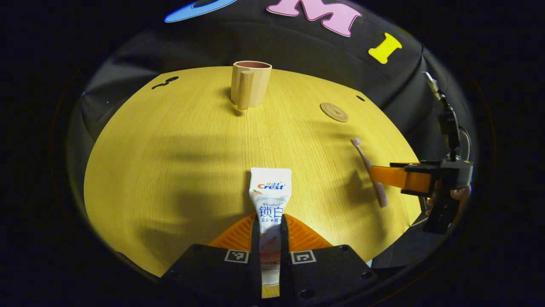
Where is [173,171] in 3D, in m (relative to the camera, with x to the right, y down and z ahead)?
(-0.142, 0.024, 0.157)

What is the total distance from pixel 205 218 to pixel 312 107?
35.7 centimetres

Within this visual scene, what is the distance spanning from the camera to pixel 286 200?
137 millimetres

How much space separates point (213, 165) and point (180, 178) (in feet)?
0.18

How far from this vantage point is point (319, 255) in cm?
5.9

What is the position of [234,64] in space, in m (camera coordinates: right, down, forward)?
(-0.074, -0.206, 0.202)

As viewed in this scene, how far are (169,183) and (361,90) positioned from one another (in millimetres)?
936

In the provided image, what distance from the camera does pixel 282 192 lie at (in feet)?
0.46

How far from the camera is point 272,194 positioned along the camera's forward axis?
0.14 m

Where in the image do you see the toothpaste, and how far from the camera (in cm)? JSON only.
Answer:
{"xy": [270, 201], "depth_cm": 13.5}

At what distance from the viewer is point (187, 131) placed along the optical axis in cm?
20.3

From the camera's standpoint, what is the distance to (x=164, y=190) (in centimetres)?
13.8

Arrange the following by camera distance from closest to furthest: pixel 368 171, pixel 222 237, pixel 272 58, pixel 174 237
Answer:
1. pixel 222 237
2. pixel 174 237
3. pixel 368 171
4. pixel 272 58

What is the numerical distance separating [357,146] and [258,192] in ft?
0.85

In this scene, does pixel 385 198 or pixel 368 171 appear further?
pixel 368 171

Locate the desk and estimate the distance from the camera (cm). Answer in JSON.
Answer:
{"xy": [170, 149], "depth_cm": 17.5}

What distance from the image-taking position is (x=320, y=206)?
176 mm

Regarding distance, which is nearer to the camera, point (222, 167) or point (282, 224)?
point (282, 224)

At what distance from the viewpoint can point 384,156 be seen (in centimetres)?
28.7
